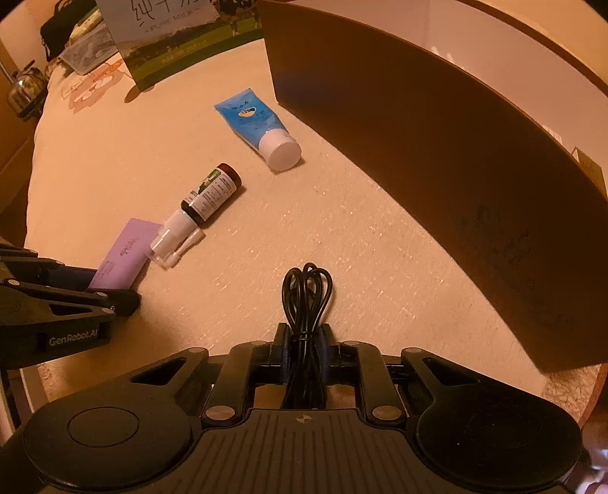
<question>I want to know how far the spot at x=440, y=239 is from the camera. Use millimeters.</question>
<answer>Approx. 180 mm.</answer>
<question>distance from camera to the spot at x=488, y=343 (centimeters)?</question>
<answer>Approx. 15.4 cm.</answer>
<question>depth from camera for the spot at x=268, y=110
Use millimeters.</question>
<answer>Approx. 245 mm.</answer>
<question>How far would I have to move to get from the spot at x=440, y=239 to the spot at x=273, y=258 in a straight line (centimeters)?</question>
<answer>Approx. 11.7 cm.</answer>
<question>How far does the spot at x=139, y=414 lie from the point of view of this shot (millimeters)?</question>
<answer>Approx. 50 mm.</answer>
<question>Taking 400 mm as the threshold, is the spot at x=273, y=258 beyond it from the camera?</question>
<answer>No.</answer>
